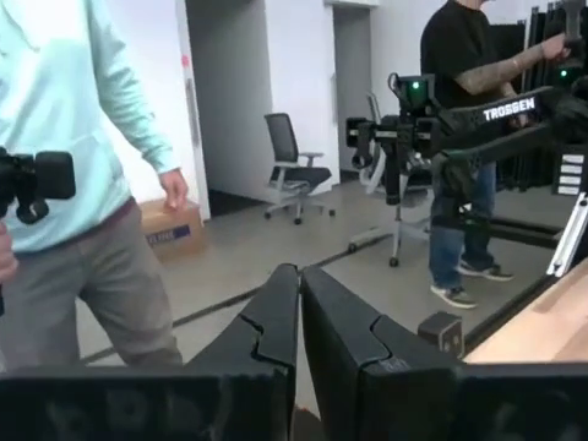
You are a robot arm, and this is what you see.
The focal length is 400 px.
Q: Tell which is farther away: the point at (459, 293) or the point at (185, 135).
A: The point at (185, 135).
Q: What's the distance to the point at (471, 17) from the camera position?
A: ~1.75 m.
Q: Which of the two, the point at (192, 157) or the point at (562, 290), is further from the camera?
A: The point at (192, 157).
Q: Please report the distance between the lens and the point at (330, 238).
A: ~3.36 m.
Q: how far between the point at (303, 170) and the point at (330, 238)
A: ~0.72 m.
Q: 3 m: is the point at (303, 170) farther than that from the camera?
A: Yes.
